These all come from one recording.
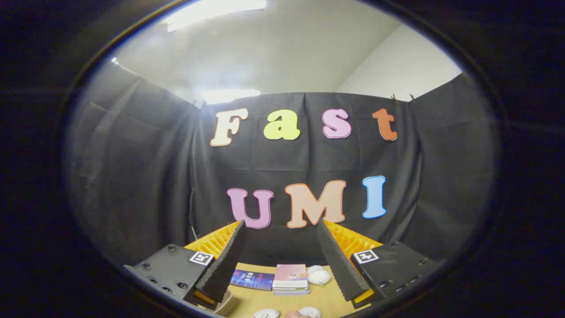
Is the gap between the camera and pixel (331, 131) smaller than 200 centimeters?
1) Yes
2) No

1

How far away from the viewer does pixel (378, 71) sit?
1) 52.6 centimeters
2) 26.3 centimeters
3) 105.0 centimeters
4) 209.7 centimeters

3

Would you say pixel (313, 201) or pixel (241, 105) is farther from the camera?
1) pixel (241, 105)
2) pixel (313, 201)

1

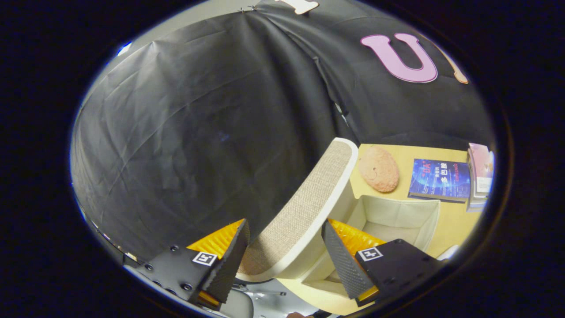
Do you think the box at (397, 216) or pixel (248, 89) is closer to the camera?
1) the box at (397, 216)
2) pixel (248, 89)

1

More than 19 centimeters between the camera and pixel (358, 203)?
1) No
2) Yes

2

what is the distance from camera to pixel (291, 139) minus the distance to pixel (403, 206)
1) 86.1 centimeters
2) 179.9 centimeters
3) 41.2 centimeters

3

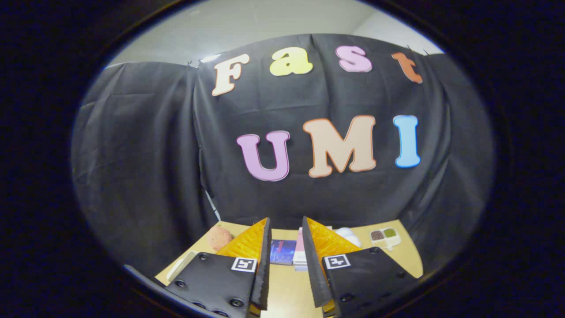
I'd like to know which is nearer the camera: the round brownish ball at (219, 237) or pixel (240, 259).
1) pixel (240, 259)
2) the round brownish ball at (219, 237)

1

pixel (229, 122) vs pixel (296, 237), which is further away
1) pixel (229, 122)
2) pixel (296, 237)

1

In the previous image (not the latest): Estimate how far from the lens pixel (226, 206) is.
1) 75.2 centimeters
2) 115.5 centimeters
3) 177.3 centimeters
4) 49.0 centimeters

4

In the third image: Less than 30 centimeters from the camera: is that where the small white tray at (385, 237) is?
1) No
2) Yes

1

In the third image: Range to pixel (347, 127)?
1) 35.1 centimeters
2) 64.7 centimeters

2

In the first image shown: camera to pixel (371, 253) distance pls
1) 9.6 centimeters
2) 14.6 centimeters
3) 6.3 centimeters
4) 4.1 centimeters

3

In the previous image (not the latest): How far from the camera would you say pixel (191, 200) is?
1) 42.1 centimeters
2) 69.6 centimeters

1

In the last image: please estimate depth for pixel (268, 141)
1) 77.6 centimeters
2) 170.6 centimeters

1

